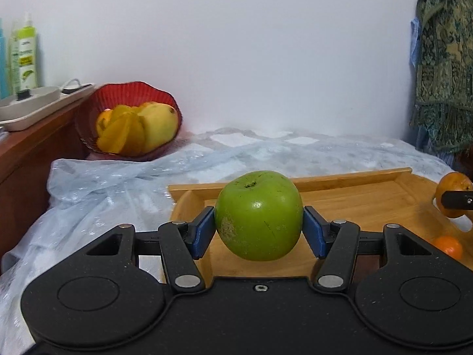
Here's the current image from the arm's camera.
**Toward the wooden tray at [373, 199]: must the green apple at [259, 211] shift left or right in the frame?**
right

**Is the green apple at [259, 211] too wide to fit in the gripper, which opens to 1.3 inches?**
Yes

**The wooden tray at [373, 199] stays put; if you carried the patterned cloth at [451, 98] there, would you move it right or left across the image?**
left

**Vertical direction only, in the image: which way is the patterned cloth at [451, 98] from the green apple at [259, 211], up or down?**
up

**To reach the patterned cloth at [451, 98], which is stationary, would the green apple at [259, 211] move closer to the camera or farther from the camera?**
farther

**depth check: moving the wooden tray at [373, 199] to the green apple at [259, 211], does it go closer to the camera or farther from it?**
closer

